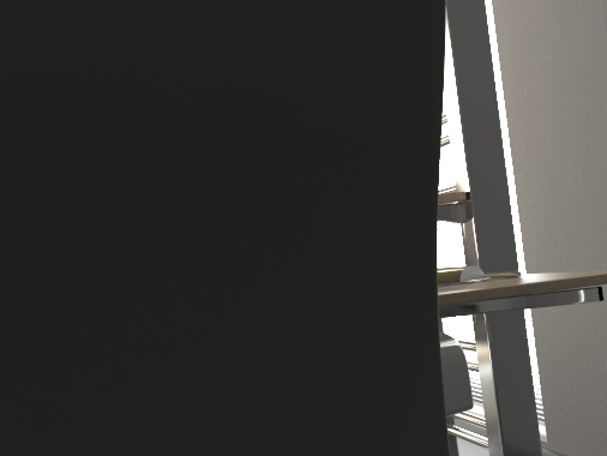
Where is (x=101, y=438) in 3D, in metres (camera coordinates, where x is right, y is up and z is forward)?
(-0.18, -0.18, 0.91)

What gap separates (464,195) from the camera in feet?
6.26

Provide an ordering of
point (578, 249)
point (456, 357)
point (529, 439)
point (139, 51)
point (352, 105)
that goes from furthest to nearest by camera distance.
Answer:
point (578, 249) → point (529, 439) → point (456, 357) → point (352, 105) → point (139, 51)

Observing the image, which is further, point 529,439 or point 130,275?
point 529,439

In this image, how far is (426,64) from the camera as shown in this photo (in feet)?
3.26

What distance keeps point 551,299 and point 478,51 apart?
575 millimetres

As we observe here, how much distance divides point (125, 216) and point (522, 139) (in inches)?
120

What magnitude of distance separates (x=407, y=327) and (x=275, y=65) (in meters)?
0.29

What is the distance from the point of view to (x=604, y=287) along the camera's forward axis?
3323 millimetres

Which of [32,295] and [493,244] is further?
[493,244]

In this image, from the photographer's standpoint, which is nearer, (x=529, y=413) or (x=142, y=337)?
(x=142, y=337)

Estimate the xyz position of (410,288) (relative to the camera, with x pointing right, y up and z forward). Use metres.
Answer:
(0.10, -0.06, 1.04)

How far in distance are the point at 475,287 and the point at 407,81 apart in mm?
613

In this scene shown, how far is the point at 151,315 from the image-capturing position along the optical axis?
3.03 ft

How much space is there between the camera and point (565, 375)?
367 cm

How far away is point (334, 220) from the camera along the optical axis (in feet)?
3.24

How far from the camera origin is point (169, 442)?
3.07 feet

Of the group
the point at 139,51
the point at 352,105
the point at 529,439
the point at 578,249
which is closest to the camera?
the point at 139,51

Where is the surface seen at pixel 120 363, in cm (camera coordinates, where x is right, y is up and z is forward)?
(-16, -12, 92)

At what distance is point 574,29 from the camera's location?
3.33m

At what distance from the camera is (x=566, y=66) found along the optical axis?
3.41 metres

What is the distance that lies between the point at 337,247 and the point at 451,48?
1012mm

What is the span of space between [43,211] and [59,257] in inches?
1.6
